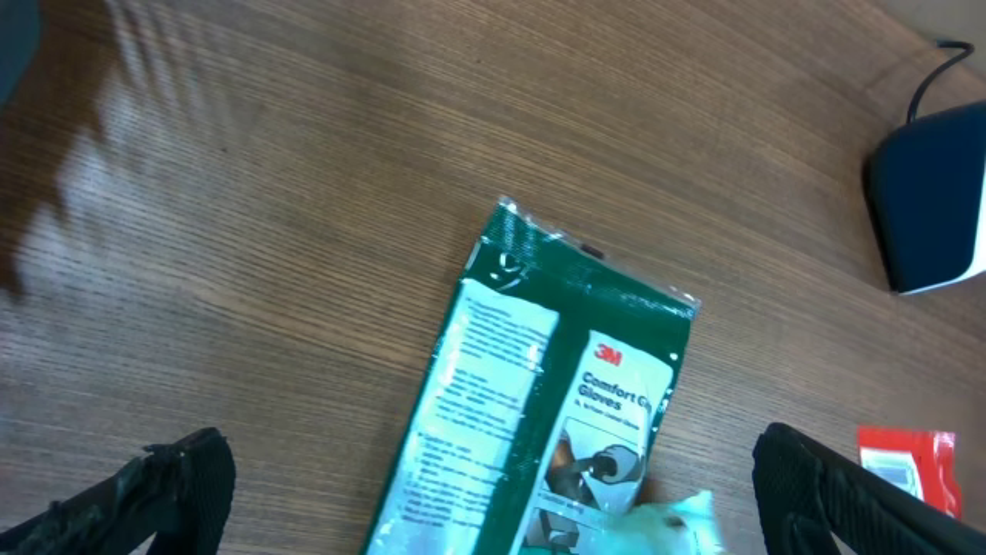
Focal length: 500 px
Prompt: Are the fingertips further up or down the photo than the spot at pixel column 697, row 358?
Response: down

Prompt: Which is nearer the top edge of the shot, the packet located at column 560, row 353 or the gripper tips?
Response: the packet located at column 560, row 353

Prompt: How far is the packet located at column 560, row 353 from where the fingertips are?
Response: ~164 mm

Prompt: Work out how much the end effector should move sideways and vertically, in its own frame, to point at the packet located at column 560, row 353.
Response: right 34 mm / down 75 mm

